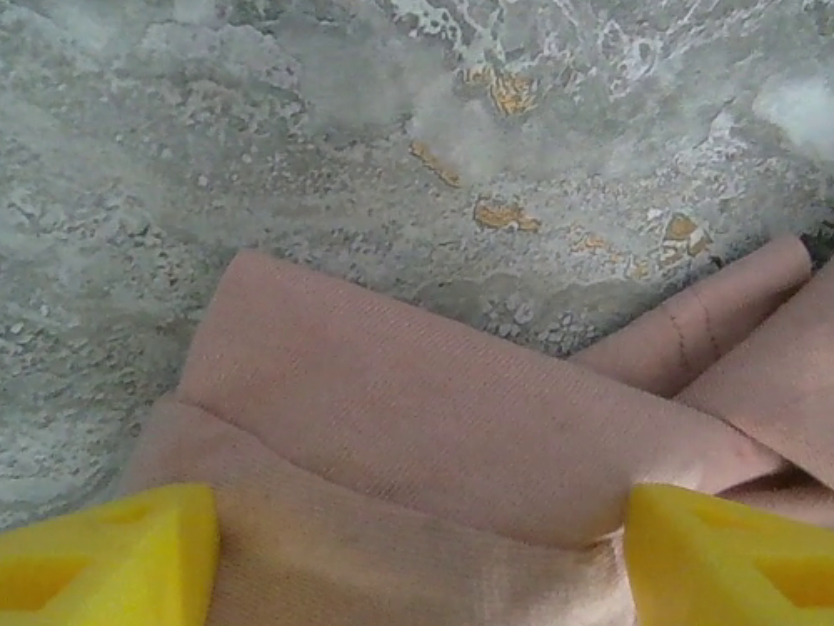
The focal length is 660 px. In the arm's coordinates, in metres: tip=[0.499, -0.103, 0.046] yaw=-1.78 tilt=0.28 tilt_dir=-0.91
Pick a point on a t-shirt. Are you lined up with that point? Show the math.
T-shirt: pixel (421, 424)
Where the gripper would land: (421, 521)
Gap right in the picture ≈ 0.000 m
Gap up in the picture ≈ 0.012 m
Picture right, in the arm's axes = (cos(yaw), sin(yaw)) = (cos(-1.78), sin(-1.78)) = (-0.208, -0.978)
Picture up, in the arm's axes = (-sin(yaw), cos(yaw)) = (0.978, -0.208)
Move = gap right × picture right + gap up × picture up = 0.000 × (-0.208, -0.978) + 0.012 × (0.978, -0.208) = (0.012, -0.002) m
Goal = tip + move = (0.499, -0.103) + (0.012, -0.002) = (0.511, -0.105) m
Length of the move = √(0.012² + (-0.002)²) = 0.012 m
Lined up (within 0.02 m)? 0.012 < 0.02, so yes
